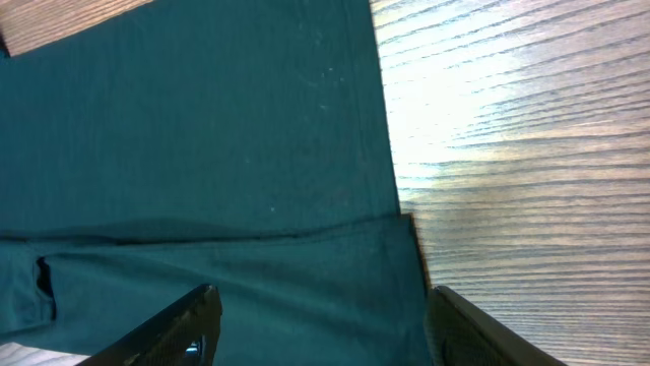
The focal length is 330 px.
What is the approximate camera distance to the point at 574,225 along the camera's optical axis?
19.8 centimetres

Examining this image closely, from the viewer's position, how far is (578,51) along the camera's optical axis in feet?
0.620

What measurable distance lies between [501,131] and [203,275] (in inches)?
10.35

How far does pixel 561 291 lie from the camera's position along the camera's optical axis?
203 mm

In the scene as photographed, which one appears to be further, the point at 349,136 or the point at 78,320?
the point at 78,320

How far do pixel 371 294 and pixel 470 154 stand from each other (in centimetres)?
12.2

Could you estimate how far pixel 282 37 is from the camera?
0.248 m

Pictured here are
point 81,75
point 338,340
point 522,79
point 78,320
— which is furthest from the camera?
point 78,320

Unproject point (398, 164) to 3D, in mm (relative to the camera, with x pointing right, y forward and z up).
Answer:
(53, 229, 12)

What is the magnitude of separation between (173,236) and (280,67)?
181 mm

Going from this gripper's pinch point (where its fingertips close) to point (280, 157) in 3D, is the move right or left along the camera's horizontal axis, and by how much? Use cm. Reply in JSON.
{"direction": "left", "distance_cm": 3.2}

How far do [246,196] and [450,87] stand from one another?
17.4 cm

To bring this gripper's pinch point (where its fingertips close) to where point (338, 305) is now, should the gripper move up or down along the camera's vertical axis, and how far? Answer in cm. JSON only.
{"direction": "down", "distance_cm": 6.1}

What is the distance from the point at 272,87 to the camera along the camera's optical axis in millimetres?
255

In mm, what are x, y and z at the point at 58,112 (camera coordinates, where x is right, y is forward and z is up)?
(-272, 337, 71)

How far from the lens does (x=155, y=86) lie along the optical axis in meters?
0.292

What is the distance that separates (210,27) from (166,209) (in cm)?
16.4

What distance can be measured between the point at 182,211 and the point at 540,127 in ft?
0.928

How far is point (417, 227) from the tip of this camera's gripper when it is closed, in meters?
0.150

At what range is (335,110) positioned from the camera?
240 millimetres

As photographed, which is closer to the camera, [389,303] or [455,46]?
[455,46]

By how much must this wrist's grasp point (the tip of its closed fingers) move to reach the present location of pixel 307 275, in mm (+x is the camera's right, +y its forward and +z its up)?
(-11, 166, -39)

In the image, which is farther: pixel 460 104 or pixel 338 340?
pixel 338 340

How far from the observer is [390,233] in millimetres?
236

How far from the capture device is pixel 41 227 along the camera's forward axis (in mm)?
364

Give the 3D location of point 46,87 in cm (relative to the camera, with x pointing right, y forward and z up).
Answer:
(-28.7, 34.0, 9.7)

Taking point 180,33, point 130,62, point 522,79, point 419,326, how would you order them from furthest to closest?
1. point 130,62
2. point 180,33
3. point 419,326
4. point 522,79
